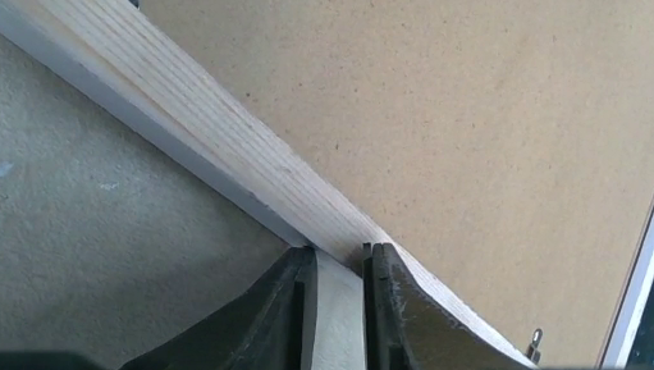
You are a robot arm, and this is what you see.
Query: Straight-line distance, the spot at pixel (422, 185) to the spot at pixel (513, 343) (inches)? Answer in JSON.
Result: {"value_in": 4.0}
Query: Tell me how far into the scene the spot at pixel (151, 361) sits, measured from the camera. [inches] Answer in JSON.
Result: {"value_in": 3.0}
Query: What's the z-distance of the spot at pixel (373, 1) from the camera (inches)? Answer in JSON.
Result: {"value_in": 6.2}
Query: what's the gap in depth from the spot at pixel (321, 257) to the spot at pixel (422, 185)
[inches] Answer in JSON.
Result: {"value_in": 1.0}
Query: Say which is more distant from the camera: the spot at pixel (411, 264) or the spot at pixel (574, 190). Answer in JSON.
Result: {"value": "spot at pixel (574, 190)"}
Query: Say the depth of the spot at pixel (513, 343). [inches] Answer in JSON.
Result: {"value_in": 9.4}
